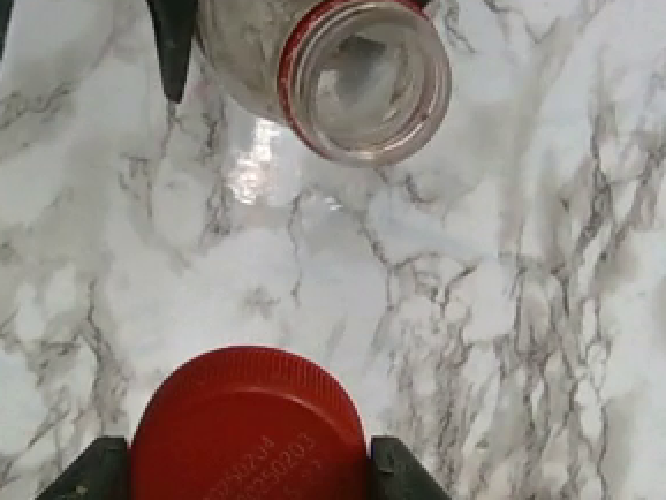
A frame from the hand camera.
- What's the camera's distance to point [457, 21]?
- 46.4 centimetres.
- How far off is point [353, 494] from whoever took this picture?
- 13.7 centimetres.
- delta depth point [222, 321] vs point [381, 480]?
- 31.9 centimetres.
- depth of point [229, 104]
- 43.6 centimetres.
- Point [598, 291] is less than 20 centimetres from camera, true?
- No.
- Point [427, 300]: more than 20 centimetres from the lens or not?
- Yes.
